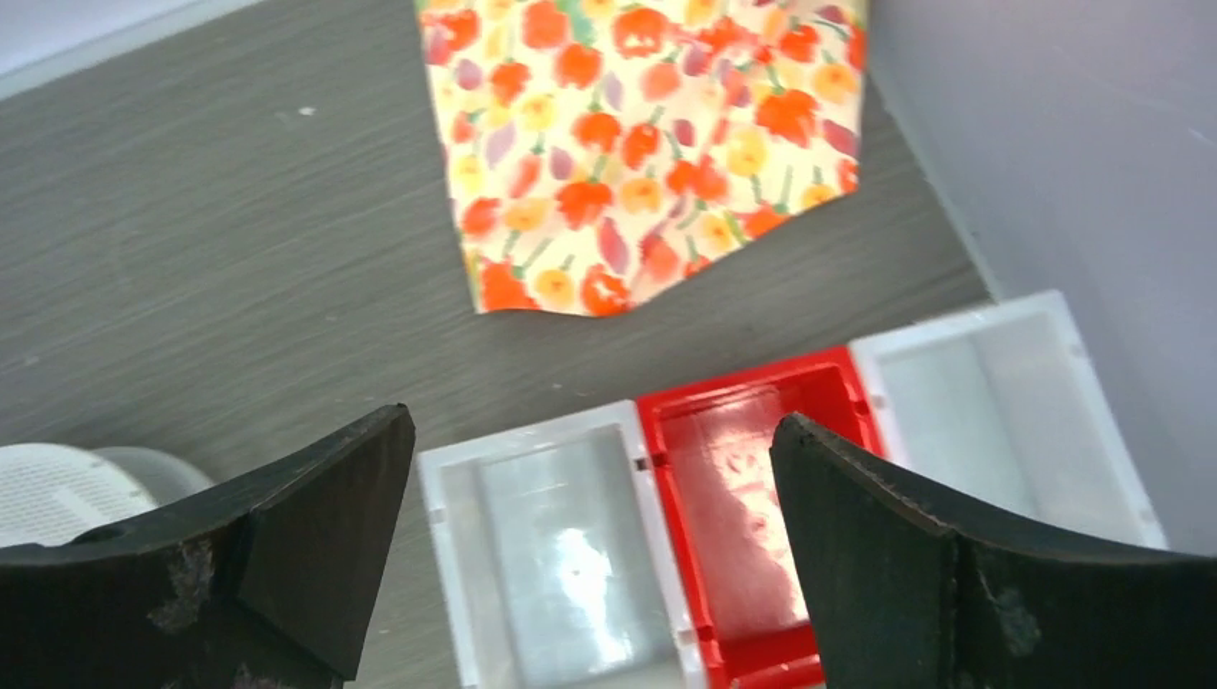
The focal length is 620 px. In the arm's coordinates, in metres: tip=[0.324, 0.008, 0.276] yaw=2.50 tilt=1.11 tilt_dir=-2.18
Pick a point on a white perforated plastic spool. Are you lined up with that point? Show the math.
White perforated plastic spool: at (69, 494)
Where the gripper would land, going straight down: (619, 472)
Gap right in the picture ~ -0.309 m
Gap up in the picture ~ -0.015 m
Picture right, in the arm's axes = (cos(yaw), sin(yaw)) = (cos(2.50), sin(2.50)) = (-0.801, 0.598)
Picture up, in the arm's axes = (-sin(yaw), cos(yaw)) = (-0.598, -0.801)
Move = gap right * picture right + gap up * picture up = -0.309 * (-0.801, 0.598) + (-0.015) * (-0.598, -0.801) = (0.256, -0.173) m
Goal = tip + move = (0.324, 0.008) + (0.256, -0.173) = (0.580, -0.165) m
Distance to move = sqrt(0.256**2 + (-0.173)**2) = 0.309 m
Lined up (within 0.02 m)? 0.309 >= 0.02, so no
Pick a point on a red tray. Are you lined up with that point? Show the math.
Red tray: at (712, 419)
Where the gripper would land, going straight down: (619, 472)
Gap right in the picture ~ 0.061 m
Gap up in the picture ~ 0.033 m
Picture right, in the arm's axes = (cos(yaw), sin(yaw)) = (cos(2.50), sin(2.50)) = (-0.801, 0.598)
Picture up, in the arm's axes = (-sin(yaw), cos(yaw)) = (-0.598, -0.801)
Move = gap right * picture right + gap up * picture up = 0.061 * (-0.801, 0.598) + 0.033 * (-0.598, -0.801) = (-0.069, 0.010) m
Goal = tip + move = (0.324, 0.008) + (-0.069, 0.010) = (0.255, 0.018) m
Distance to move = sqrt((-0.069)**2 + 0.010**2) = 0.070 m
Lined up (within 0.02 m)? 0.070 >= 0.02, so no
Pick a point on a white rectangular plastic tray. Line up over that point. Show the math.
White rectangular plastic tray: at (564, 594)
Where the gripper would land, going straight down: (619, 472)
Gap right in the picture ~ -0.035 m
Gap up in the picture ~ -0.076 m
Picture right, in the arm's axes = (cos(yaw), sin(yaw)) = (cos(2.50), sin(2.50)) = (-0.801, 0.598)
Picture up, in the arm's axes = (-sin(yaw), cos(yaw)) = (-0.598, -0.801)
Move = gap right * picture right + gap up * picture up = -0.035 * (-0.801, 0.598) + (-0.076) * (-0.598, -0.801) = (0.073, 0.040) m
Goal = tip + move = (0.324, 0.008) + (0.073, 0.040) = (0.397, 0.048) m
Distance to move = sqrt(0.073**2 + 0.040**2) = 0.083 m
Lined up before moving (within 0.02 m)? 0.083 >= 0.02, so no
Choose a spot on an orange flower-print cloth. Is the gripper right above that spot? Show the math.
Orange flower-print cloth: at (647, 121)
Where the gripper would land, going straight down: (619, 472)
Gap right in the picture ~ 0.022 m
Gap up in the picture ~ 0.236 m
Picture right, in the arm's axes = (cos(yaw), sin(yaw)) = (cos(2.50), sin(2.50)) = (-0.801, 0.598)
Picture up, in the arm's axes = (-sin(yaw), cos(yaw)) = (-0.598, -0.801)
Move = gap right * picture right + gap up * picture up = 0.022 * (-0.801, 0.598) + 0.236 * (-0.598, -0.801) = (-0.159, -0.176) m
Goal = tip + move = (0.324, 0.008) + (-0.159, -0.176) = (0.165, -0.168) m
Distance to move = sqrt((-0.159)**2 + (-0.176)**2) = 0.237 m
Lined up (within 0.02 m)? 0.237 >= 0.02, so no
